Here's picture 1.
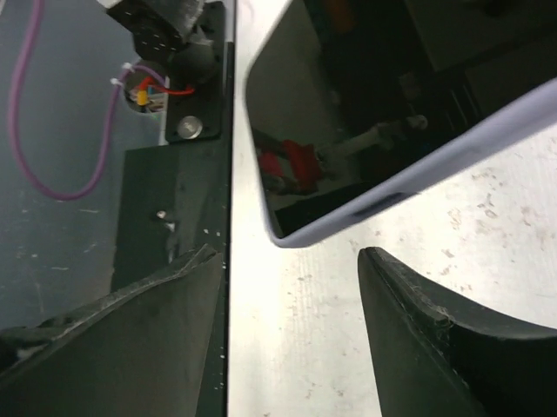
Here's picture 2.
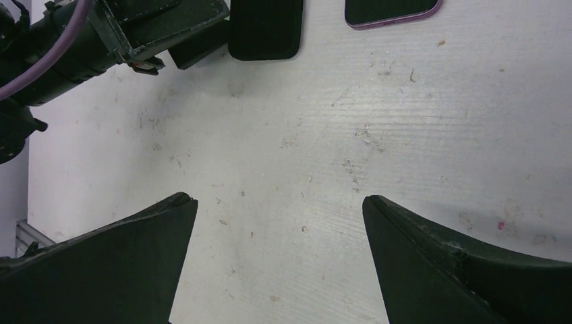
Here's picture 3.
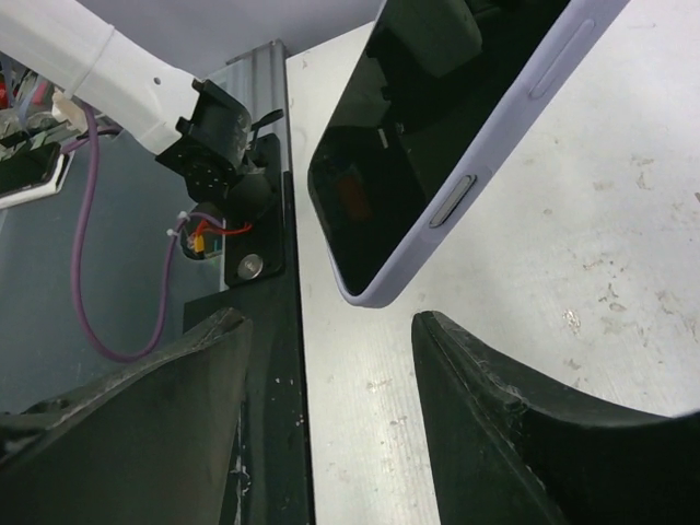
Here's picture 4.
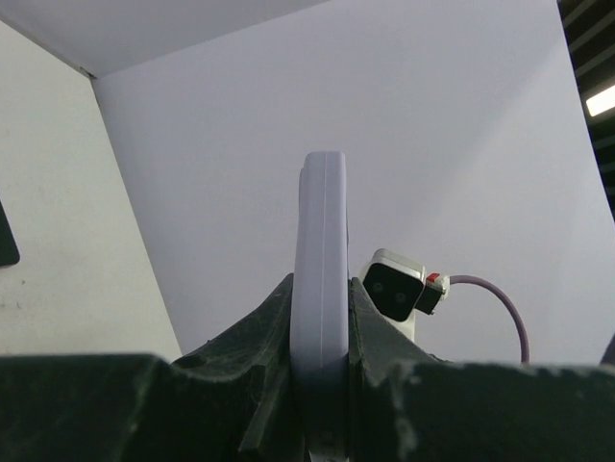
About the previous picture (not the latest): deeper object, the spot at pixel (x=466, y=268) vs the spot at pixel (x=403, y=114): the spot at pixel (x=466, y=268)
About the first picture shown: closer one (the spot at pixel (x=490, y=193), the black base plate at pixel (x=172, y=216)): the spot at pixel (x=490, y=193)
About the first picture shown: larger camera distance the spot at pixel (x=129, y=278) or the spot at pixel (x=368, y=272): the spot at pixel (x=129, y=278)
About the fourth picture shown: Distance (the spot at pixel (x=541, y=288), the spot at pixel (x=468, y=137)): 34 cm
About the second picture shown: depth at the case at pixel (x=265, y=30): 28 cm
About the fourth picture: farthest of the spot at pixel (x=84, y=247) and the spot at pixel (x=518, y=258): the spot at pixel (x=518, y=258)
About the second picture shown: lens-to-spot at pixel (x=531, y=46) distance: 18 cm
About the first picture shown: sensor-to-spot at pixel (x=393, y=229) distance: 37 cm
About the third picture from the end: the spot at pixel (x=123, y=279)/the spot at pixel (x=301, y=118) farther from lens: the spot at pixel (x=301, y=118)
